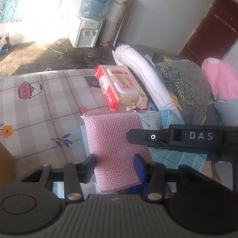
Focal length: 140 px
direct distance the wipes pack at x=124, y=86–the rolled white towel at x=143, y=77:
3.5 in.
the pink dotted sponge at x=113, y=139 depth (from camera):
6.8 in.
the patterned tablecloth at x=31, y=109 distance from the pink dotted sponge at x=113, y=139:
10.4 in.
spatial distance the point at x=221, y=66 to the point at x=23, y=31:
73.3 in.
the patterned tablecloth at x=31, y=109 depth (from camera):
12.0 in.
additional distance the point at x=192, y=34 beyond the wipes pack at x=124, y=86:
68.8 in.
the rolled white towel at x=143, y=77 depth:
17.0 in.
